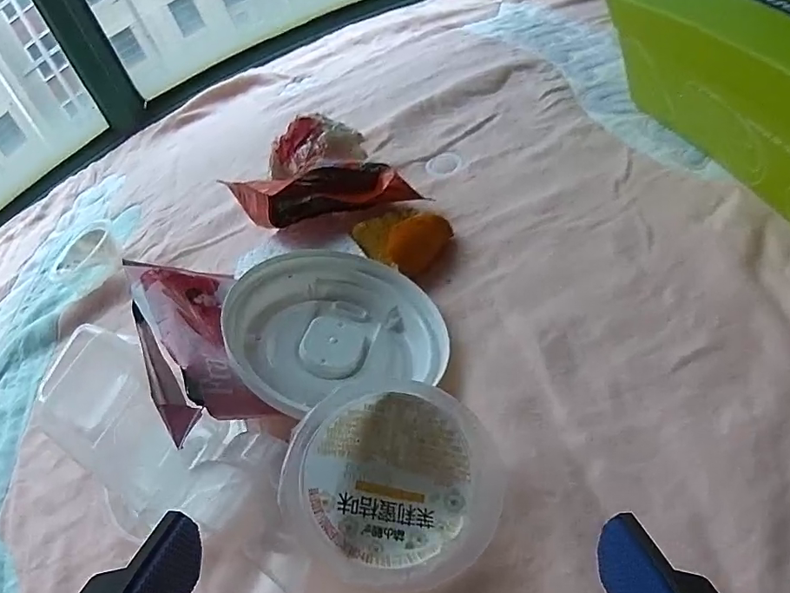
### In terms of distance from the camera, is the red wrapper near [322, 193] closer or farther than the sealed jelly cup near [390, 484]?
farther

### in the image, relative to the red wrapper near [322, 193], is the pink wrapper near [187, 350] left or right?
left

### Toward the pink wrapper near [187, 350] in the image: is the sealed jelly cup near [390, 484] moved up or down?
up

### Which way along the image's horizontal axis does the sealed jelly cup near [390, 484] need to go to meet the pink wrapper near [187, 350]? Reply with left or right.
left

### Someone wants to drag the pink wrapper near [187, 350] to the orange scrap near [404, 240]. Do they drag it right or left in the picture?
right

